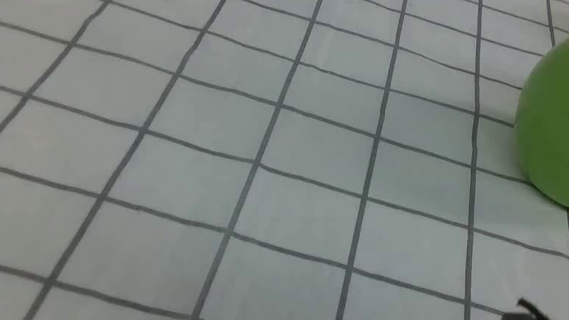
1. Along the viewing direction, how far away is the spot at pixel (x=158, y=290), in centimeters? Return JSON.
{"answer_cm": 23.3}
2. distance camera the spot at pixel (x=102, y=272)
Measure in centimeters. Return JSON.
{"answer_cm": 23.4}
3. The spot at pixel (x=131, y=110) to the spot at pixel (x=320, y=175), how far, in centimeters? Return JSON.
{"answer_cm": 8.5}
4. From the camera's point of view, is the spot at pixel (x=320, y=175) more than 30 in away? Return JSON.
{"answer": false}
